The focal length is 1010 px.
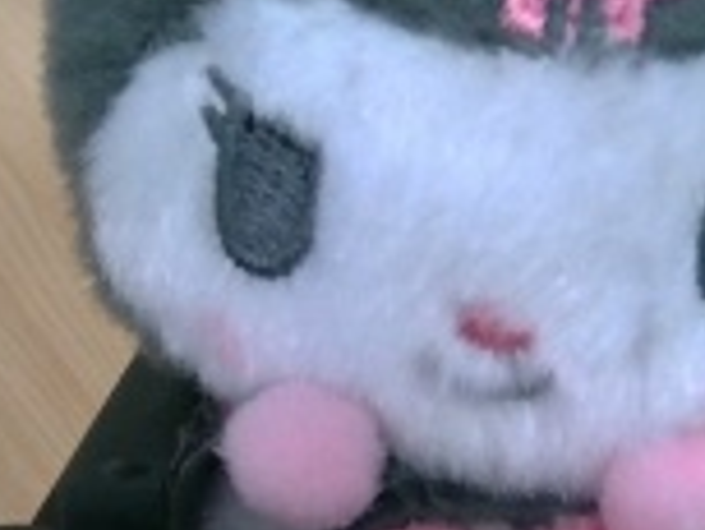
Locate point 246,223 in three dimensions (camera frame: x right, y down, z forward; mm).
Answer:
(-7, -3, 68)

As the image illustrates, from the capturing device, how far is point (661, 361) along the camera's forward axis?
0.067 meters

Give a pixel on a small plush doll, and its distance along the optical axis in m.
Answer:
(518, 209), 0.065 m

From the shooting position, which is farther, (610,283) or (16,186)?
(16,186)

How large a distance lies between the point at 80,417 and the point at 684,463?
264 mm

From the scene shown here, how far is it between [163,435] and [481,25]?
1.58 inches

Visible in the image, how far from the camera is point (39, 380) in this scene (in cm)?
30.6

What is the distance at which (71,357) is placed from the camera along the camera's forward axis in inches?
12.09

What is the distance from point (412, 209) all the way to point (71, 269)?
256mm

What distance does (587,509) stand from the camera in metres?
0.072

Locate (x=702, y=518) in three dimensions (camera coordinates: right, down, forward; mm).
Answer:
(24, 18, 68)

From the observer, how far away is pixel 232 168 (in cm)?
6.8

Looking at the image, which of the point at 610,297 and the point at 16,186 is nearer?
the point at 610,297

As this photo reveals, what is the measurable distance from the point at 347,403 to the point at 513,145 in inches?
0.85

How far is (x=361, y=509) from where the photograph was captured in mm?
73

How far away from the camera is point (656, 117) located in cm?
6.3

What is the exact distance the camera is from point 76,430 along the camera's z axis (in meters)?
0.308
